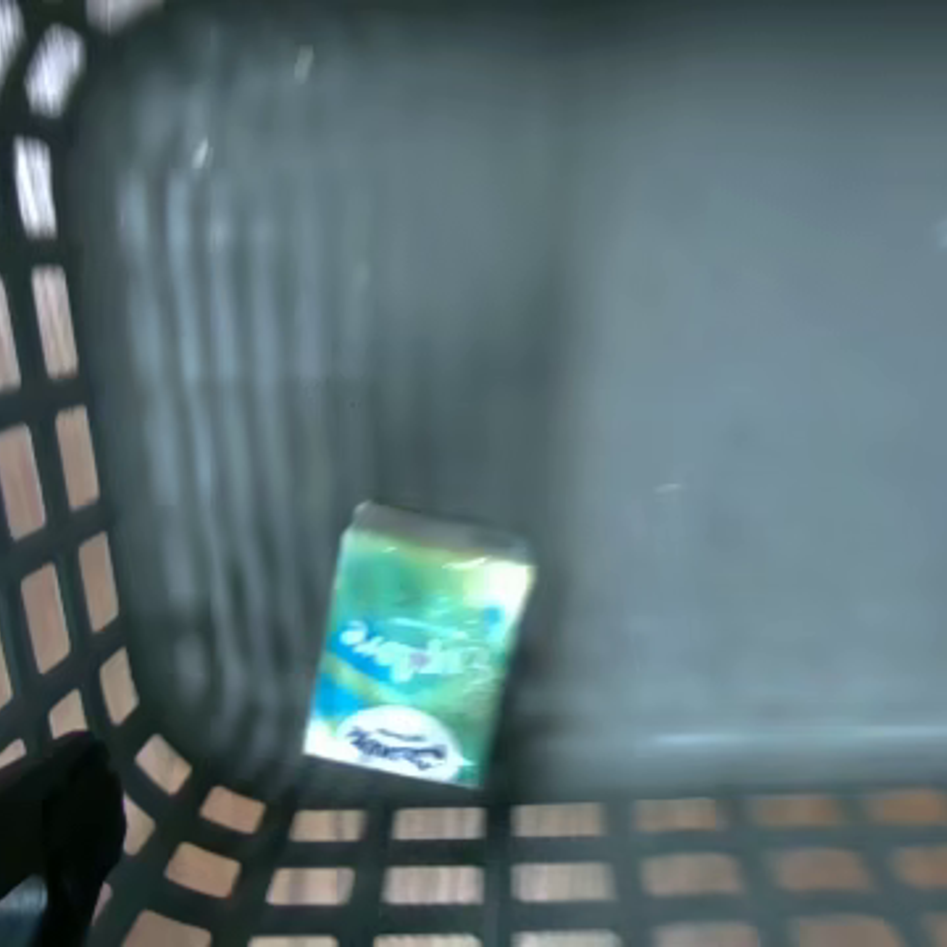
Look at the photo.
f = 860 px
**Question:** Compute the distance from the fingertips to the small teal packet. Report lengths in inches. Roughly is fine.
**Answer:** Approx. 6 in

